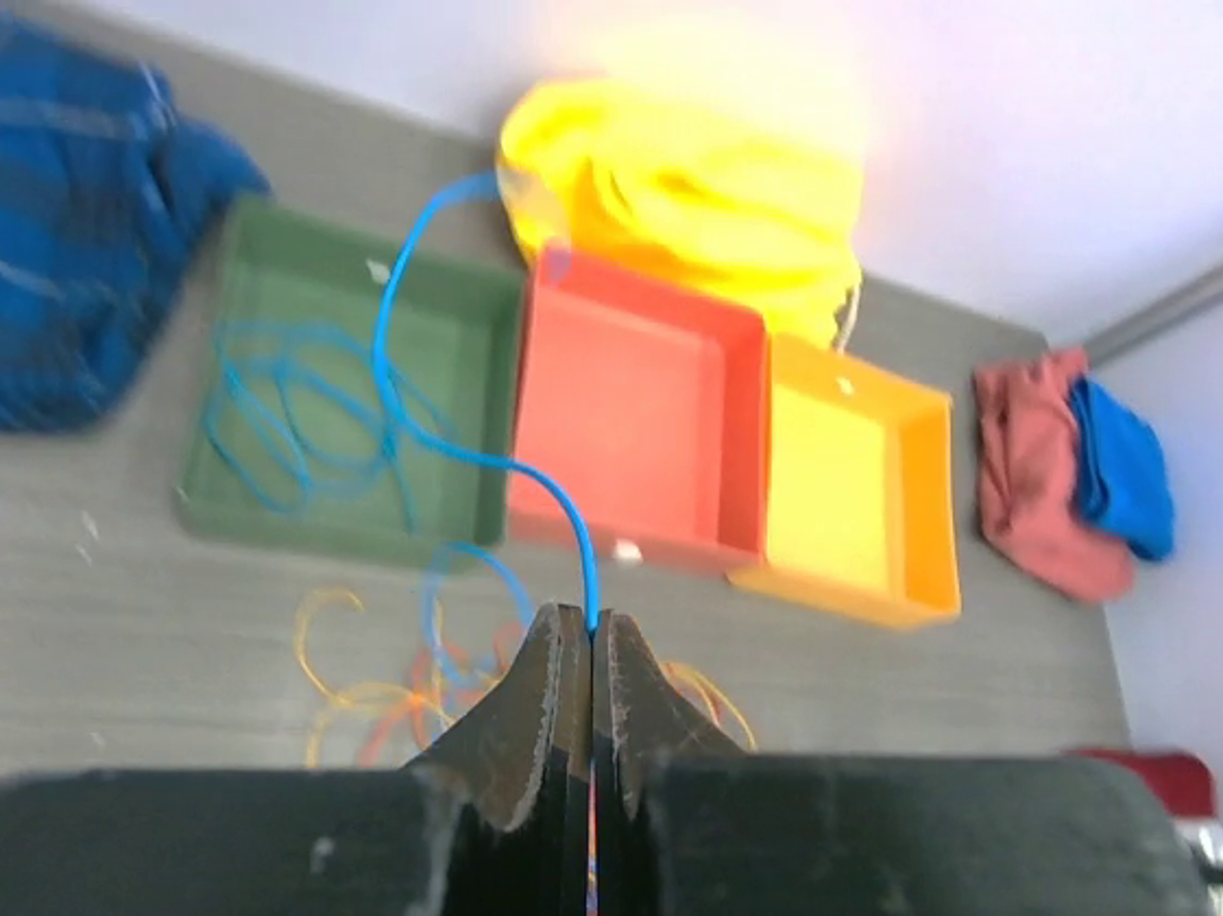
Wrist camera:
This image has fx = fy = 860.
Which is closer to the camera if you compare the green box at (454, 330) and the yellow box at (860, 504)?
The green box.
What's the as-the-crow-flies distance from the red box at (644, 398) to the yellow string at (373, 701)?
Around 11.8 inches.
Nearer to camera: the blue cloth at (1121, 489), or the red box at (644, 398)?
The red box.
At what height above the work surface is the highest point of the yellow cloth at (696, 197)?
Around 5.3 inches.
